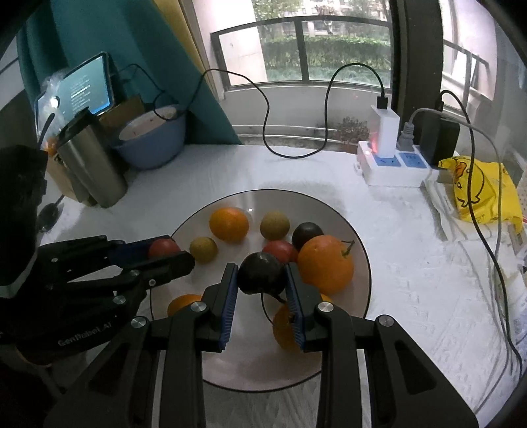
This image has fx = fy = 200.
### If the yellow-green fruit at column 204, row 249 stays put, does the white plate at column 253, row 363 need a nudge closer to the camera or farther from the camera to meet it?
farther

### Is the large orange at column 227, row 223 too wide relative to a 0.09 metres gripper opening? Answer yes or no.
No.

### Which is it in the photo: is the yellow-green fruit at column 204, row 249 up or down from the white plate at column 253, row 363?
up

